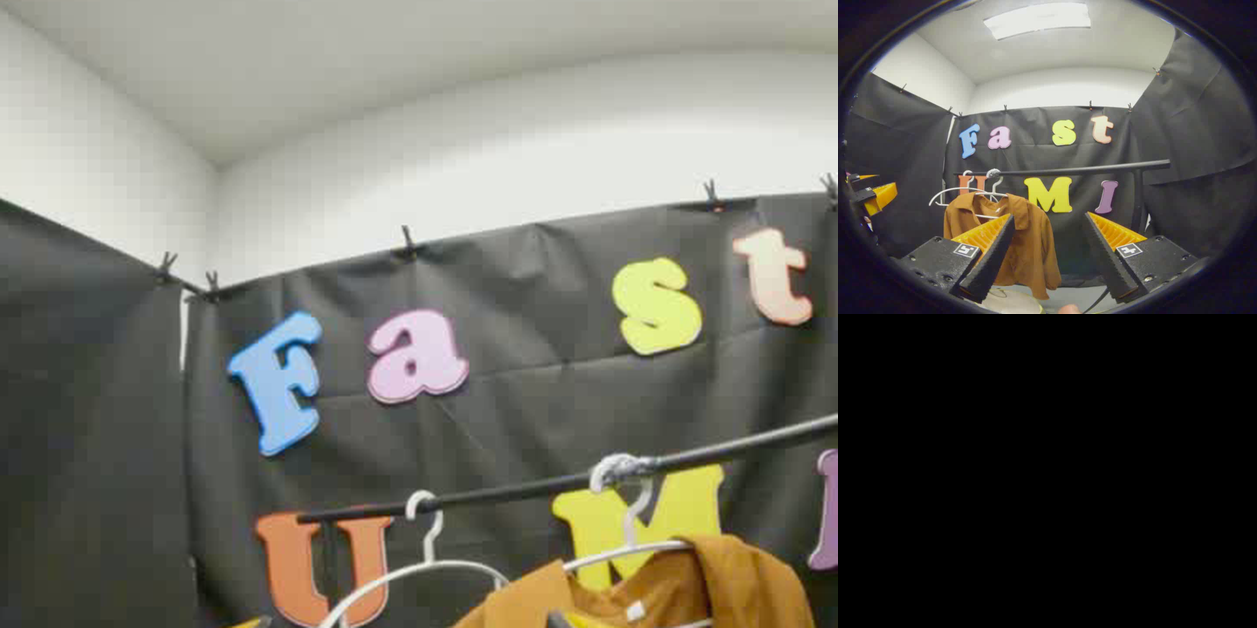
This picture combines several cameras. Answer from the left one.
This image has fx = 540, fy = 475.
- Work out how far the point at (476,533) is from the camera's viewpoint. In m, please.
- Estimated at 0.900 m.
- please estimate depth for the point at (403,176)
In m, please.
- Approximately 2.155 m.
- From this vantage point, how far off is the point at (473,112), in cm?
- Its depth is about 221.9 cm.
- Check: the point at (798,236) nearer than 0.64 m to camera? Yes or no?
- No.
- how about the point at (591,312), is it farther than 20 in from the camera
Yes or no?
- Yes.
